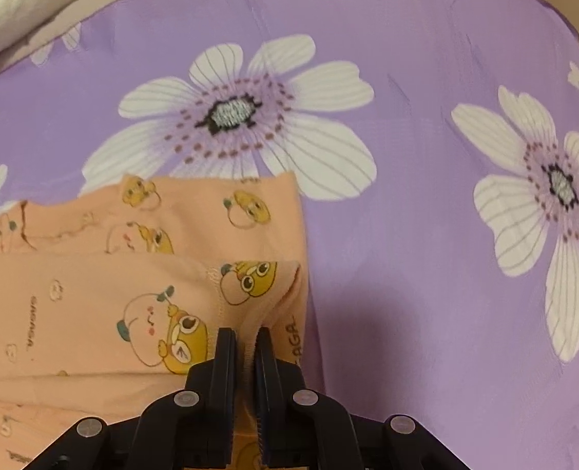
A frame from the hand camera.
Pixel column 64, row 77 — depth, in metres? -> Its depth is about 0.300 metres.
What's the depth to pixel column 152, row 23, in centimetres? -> Maybe 31.5 centimetres.
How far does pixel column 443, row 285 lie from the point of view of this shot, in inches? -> Roughly 6.4 inches from the viewpoint.
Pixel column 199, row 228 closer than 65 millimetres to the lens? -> no
